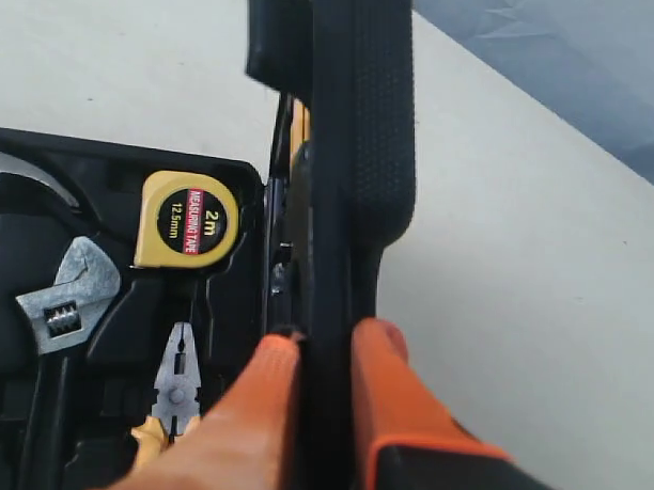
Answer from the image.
viewer distance to the point at (x=575, y=139) ... 48.5 cm.
Euclidean the point at (x=575, y=139)–the point at (x=597, y=395) ... 22.7 cm.
the point at (x=100, y=64) ↔ the point at (x=324, y=120) distance ... 27.1 cm.
the point at (x=558, y=307) depth value ... 44.8 cm.
depth at the point at (x=204, y=110) ... 34.8 cm.
